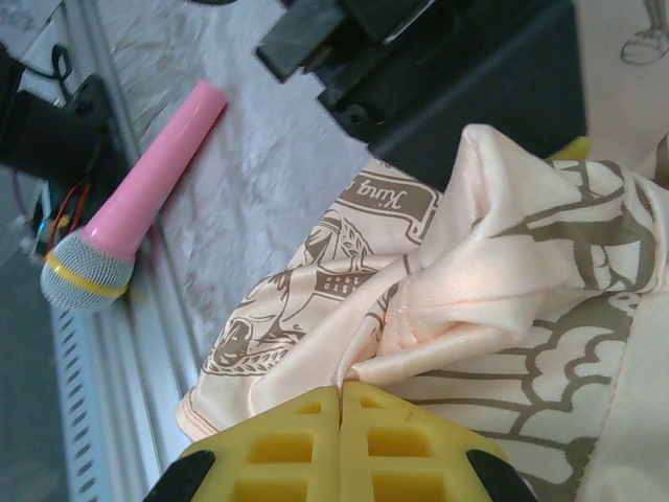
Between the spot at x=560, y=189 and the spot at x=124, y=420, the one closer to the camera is the spot at x=560, y=189.
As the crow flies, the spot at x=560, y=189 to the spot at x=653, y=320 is 4.9 centimetres.
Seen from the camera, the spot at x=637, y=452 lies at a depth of 11.4 centimetres.
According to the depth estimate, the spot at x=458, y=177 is 11.1 centimetres from the camera.
